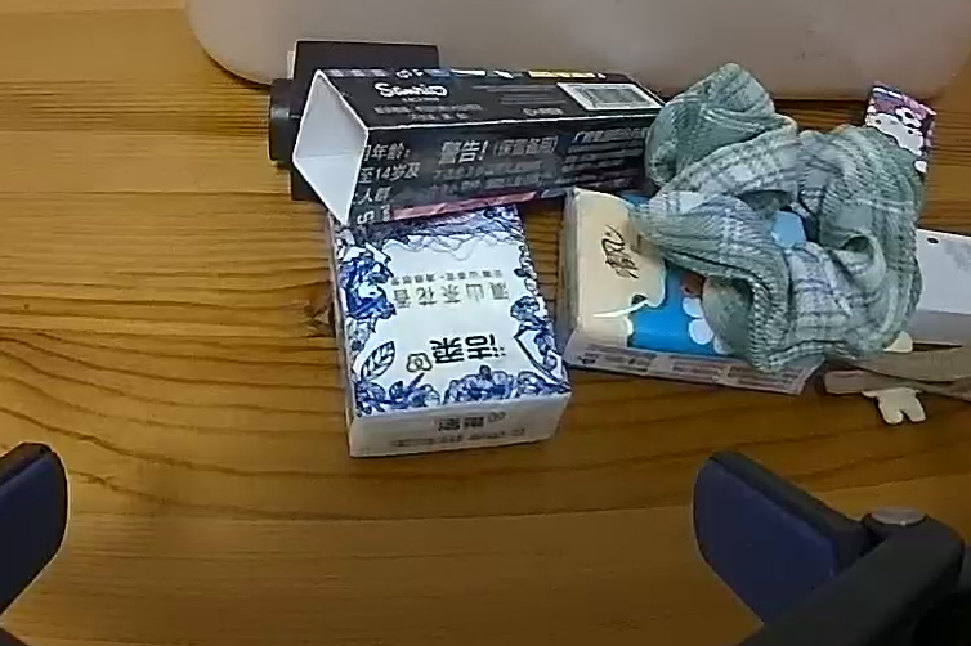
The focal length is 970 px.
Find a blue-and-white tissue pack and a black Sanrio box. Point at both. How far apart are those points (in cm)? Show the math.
Blue-and-white tissue pack: pixel (448, 339), depth: about 21.1 cm
Black Sanrio box: pixel (473, 147), depth: about 21.9 cm
Offset in the image plane: about 4.3 cm
Depth offset = 21.9 - 21.1 = 0.8 cm
Distance = sqrt(offset in the image plane^2 + depth offset^2) = sqrt(4.3^2 + 0.8^2) = 4.4 cm
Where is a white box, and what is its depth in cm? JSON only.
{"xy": [967, 279], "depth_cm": 24.0}
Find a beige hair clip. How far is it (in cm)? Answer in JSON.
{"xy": [905, 391], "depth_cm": 22.8}
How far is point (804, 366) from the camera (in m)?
0.218
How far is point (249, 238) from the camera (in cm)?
25.6
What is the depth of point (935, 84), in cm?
30.0
